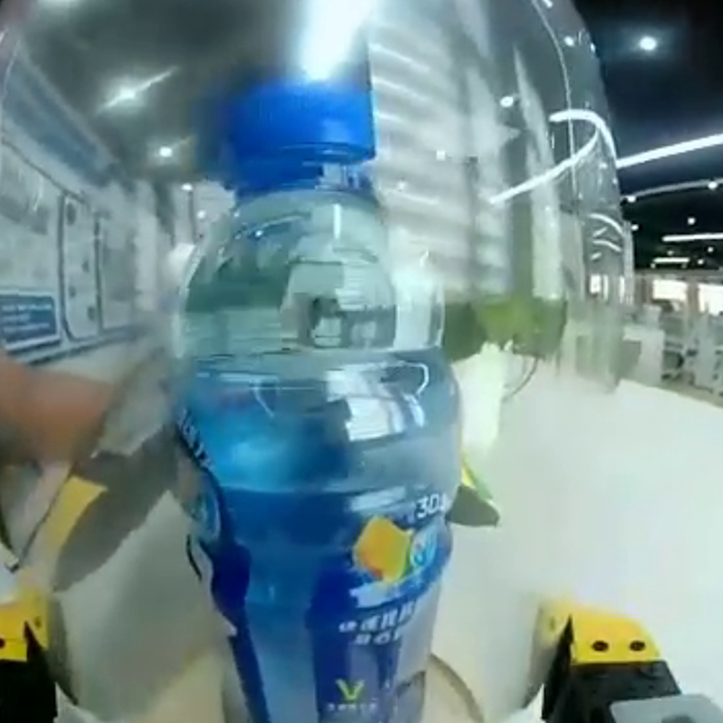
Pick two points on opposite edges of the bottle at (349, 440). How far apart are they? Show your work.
Actual span ≈ 5.5 cm
Edge pixels: (180, 440), (456, 440)
Span in the image = 456 - 180 = 276 px
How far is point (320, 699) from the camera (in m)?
0.089
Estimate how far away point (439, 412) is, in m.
0.083
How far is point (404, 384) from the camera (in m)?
0.079
